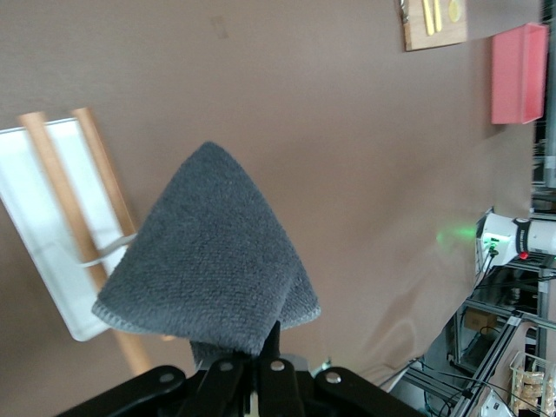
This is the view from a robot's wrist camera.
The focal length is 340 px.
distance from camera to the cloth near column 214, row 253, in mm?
136
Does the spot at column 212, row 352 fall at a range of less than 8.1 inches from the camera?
yes
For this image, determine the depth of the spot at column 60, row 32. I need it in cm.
34.9
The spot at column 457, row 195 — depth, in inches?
43.1
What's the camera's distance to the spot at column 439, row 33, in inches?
33.6
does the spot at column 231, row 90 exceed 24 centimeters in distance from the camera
yes
